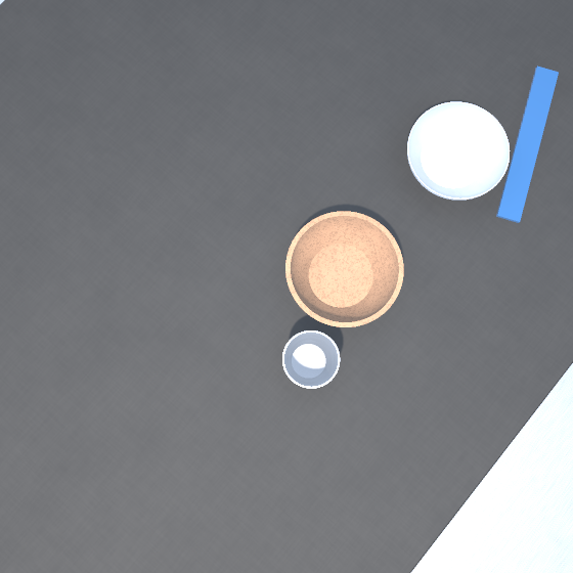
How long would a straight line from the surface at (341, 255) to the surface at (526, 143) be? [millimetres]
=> 234 millimetres
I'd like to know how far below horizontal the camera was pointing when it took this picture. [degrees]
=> 81°
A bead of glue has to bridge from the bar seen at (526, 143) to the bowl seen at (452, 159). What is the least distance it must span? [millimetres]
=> 18 millimetres
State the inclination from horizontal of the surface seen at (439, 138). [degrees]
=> 0°
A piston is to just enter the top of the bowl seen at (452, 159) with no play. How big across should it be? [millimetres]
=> 103 millimetres
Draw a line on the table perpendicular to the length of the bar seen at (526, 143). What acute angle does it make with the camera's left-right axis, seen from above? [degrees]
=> 16°
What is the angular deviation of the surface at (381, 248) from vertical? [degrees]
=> 26°
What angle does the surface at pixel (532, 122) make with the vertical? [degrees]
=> 90°
